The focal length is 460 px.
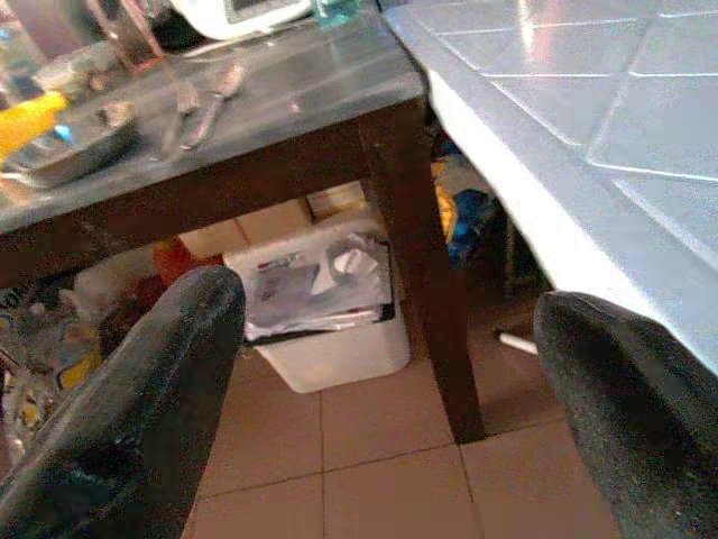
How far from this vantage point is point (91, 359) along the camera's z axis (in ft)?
3.805

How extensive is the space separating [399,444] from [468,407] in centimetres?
19.1

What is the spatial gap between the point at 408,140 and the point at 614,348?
398 millimetres

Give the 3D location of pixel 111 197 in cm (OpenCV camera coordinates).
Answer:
(-24.9, -6.9, 44.9)

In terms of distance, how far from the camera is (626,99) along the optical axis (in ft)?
0.854

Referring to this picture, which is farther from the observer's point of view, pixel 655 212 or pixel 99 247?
pixel 99 247

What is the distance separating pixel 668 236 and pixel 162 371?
18.2 cm

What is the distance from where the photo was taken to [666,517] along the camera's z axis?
0.204ft

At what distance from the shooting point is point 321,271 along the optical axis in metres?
0.966

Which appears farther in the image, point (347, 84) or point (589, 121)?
point (347, 84)

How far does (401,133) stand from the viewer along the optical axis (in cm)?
44.1

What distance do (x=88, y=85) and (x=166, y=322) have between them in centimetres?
89.2

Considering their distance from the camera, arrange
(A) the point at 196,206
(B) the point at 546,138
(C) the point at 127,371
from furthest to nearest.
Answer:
(A) the point at 196,206 > (B) the point at 546,138 > (C) the point at 127,371

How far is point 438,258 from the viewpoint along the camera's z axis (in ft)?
1.842

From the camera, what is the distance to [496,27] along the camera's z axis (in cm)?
43.9

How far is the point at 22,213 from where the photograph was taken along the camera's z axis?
17.88 inches

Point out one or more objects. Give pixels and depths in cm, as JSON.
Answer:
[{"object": "white bin", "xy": [327, 314], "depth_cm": 87.8}]

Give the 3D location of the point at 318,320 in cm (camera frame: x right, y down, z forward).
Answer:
(-8.5, 10.4, 88.6)
